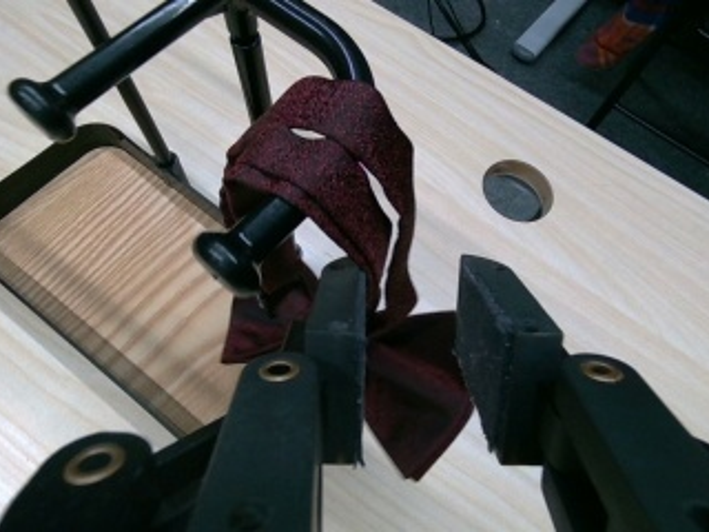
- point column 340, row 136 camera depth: 0.091 metres
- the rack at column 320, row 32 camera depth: 0.100 metres
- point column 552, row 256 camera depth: 0.304 metres
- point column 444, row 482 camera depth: 0.244 metres
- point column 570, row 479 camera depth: 0.071 metres
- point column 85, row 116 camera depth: 0.317 metres
